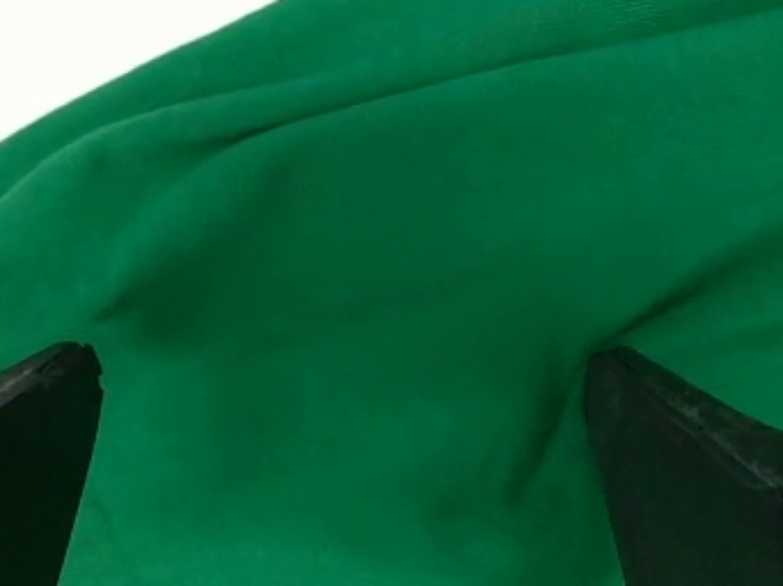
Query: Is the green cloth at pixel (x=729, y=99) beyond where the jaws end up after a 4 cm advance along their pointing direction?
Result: no
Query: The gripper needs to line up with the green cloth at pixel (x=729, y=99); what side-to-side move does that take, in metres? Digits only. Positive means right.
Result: 0.059
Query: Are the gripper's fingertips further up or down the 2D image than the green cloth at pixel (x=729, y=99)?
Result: down
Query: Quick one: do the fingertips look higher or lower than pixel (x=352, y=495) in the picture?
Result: higher
